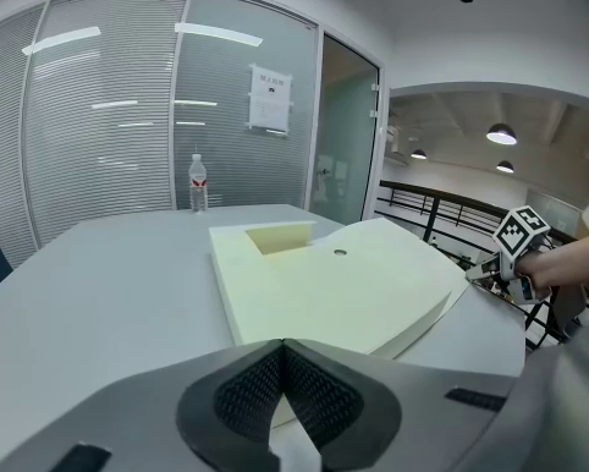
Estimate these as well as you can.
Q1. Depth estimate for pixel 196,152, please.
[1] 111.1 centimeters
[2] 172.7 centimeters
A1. 1

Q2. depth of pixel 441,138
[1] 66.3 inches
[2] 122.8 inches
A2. 2

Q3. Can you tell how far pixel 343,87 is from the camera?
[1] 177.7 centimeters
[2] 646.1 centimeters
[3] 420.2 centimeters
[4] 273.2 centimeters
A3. 1

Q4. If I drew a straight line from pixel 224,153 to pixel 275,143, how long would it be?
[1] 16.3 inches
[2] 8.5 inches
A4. 1

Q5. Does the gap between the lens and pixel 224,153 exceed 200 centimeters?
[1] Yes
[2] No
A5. 2

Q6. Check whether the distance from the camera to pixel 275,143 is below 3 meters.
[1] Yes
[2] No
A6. 1

